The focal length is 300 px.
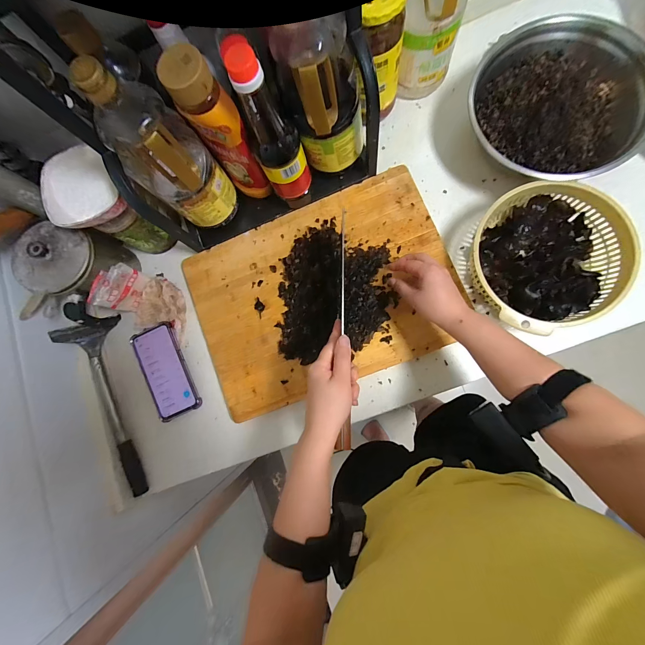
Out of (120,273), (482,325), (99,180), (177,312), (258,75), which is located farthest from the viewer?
(177,312)

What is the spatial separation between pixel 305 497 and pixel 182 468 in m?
0.325

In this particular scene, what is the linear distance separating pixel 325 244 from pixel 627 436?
0.419m

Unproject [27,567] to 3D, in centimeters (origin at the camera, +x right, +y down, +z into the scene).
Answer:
(-38.2, 31.7, 38.4)

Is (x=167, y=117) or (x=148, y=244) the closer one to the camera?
(x=167, y=117)

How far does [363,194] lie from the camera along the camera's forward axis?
0.504 meters

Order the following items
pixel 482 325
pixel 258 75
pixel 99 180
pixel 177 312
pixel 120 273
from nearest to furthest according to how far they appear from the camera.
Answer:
pixel 258 75
pixel 482 325
pixel 99 180
pixel 120 273
pixel 177 312

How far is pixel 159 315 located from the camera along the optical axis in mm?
534

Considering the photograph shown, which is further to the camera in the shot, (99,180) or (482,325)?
(99,180)

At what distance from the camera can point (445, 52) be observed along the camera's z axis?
45.4 cm

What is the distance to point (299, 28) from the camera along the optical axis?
1.035 feet

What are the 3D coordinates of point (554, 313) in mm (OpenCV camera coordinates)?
(328, -13, 420)

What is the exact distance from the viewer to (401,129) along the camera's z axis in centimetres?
52.7

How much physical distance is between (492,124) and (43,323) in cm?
80.9

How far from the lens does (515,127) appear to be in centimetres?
46.4

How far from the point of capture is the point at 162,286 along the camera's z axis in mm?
511

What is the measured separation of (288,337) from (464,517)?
0.331 m

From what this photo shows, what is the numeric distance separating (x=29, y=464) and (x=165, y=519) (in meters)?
0.279

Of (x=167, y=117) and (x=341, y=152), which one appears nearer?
(x=167, y=117)

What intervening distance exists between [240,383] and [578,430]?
17.47 inches

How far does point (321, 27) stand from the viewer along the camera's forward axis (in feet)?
0.980

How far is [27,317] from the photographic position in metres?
0.468

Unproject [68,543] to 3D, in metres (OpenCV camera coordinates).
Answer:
(-0.367, 0.320, 0.429)
